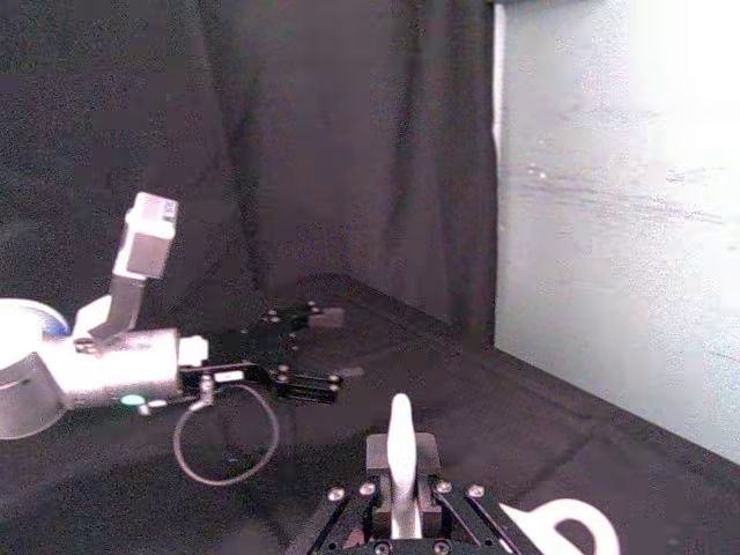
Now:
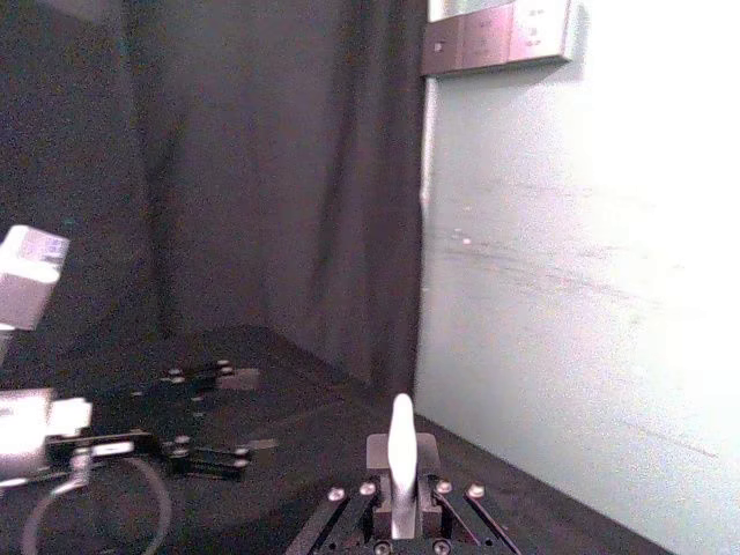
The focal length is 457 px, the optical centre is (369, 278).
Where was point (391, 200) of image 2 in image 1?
[462, 138]
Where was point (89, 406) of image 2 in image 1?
[206, 342]
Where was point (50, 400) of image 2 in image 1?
[177, 337]
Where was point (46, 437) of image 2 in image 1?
[178, 367]
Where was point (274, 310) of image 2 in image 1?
[354, 255]
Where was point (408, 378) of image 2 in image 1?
[487, 315]
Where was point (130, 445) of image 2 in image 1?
[242, 374]
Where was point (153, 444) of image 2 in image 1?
[260, 373]
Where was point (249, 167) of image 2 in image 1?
[320, 118]
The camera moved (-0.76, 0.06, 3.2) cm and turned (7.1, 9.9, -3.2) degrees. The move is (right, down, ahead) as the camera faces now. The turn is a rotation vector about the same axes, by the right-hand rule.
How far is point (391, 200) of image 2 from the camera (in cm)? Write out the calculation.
Same point in image 1: (462, 138)
Lens distortion: small
Without the rotation = (462, 138) rotated by (-7.1, -9.9, 3.2) degrees = (386, 203)
Parallax in x = 386 - 391 = -5 px, too small to triangulate
Depth by eye: about 88.9 cm
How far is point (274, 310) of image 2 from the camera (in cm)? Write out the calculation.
Same point in image 1: (354, 255)
Lens distortion: small
Without the rotation = (354, 255) rotated by (-7.1, -9.9, 3.2) degrees = (273, 309)
Parallax in x = 273 - 274 = -1 px, too small to triangulate
Depth by eye: about 91.3 cm
